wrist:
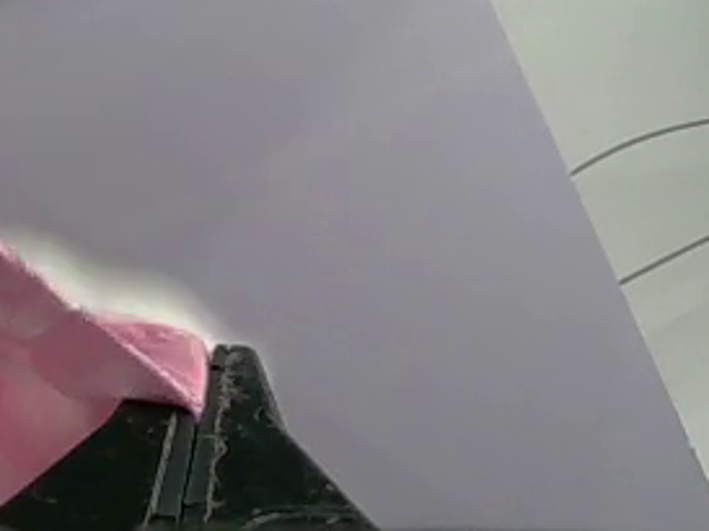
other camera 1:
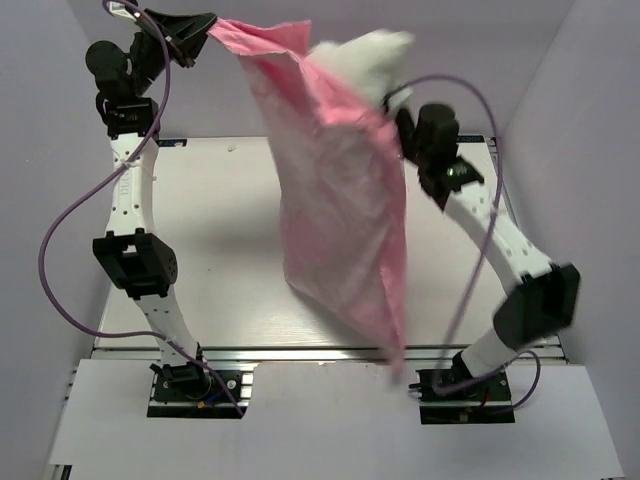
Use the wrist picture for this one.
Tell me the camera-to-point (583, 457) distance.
98.2 centimeters
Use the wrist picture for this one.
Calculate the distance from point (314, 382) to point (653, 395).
32.2 centimeters
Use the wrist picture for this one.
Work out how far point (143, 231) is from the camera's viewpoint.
90.7 centimeters
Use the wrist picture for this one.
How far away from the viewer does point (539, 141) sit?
96.4 centimeters
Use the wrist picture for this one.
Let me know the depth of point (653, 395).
99.1 centimeters
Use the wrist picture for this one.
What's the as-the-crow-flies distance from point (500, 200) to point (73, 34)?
41.8 centimeters
